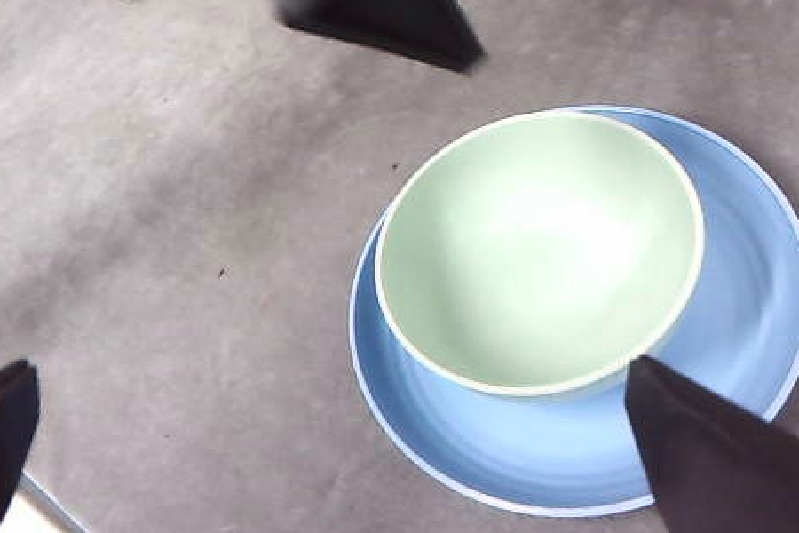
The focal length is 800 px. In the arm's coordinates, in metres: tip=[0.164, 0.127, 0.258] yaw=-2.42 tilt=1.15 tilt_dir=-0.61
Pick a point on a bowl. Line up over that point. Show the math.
Bowl: at (538, 247)
Going straight down, the gripper lands: below the image
Offset right in the image ≈ -0.001 m
Offset up in the image ≈ 0.181 m
Image right, in the arm's axes = (cos(yaw), sin(yaw)) = (cos(-2.42), sin(-2.42)) = (-0.751, -0.661)
Image up, in the arm's axes = (-sin(yaw), cos(yaw)) = (0.661, -0.751)
Move = offset right * image right + offset up * image up = -0.001 * (-0.751, -0.661) + 0.181 * (0.661, -0.751) = (0.120, -0.135) m
New position = tip + move = (0.164, 0.127) + (0.120, -0.135) = (0.284, -0.008) m
Distance to move = sqrt(0.120^2 + (-0.135)^2) = 0.181 m
Lined up before the move (within 0.02 m)? 0.181 >= 0.02, so no
